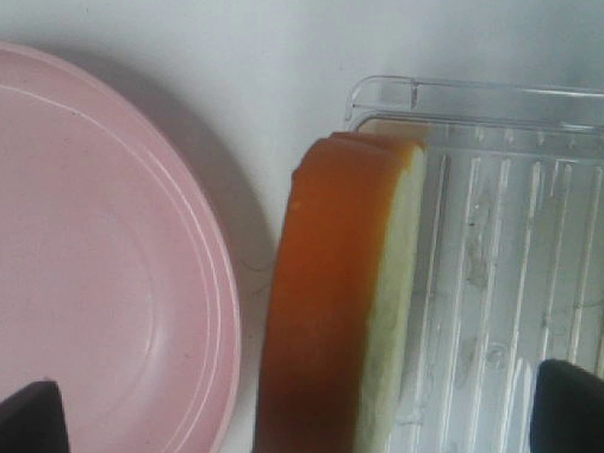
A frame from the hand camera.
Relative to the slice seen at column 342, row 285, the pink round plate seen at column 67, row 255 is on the left in the image.
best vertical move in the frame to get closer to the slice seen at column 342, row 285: up
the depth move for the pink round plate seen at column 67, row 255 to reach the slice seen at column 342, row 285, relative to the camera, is closer
